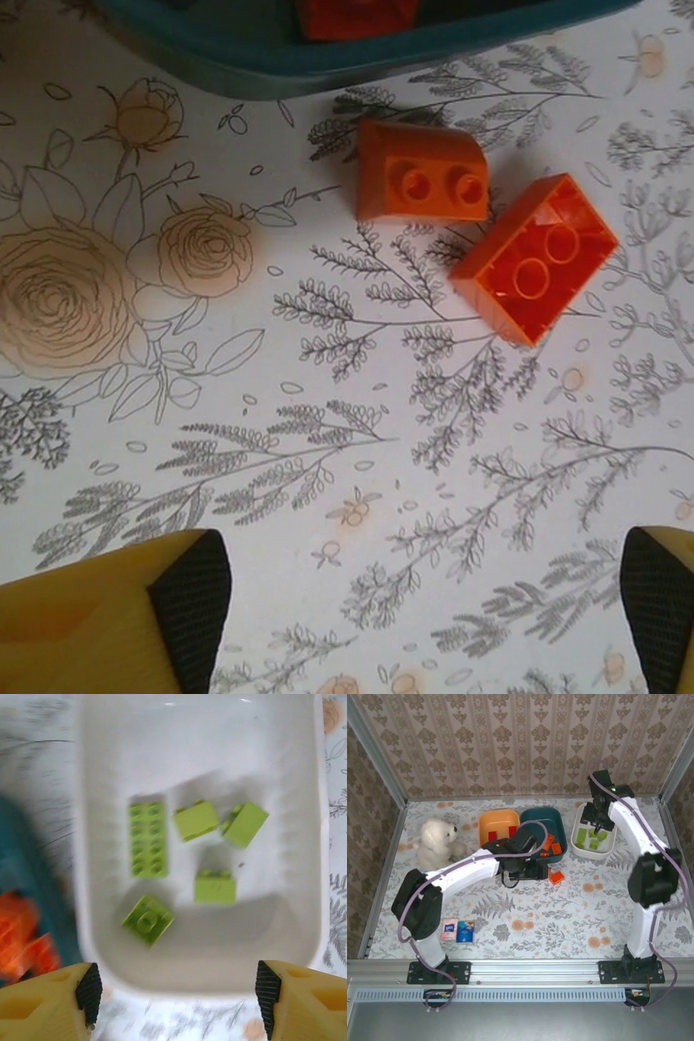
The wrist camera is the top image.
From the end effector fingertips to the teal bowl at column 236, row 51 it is 94 millimetres.
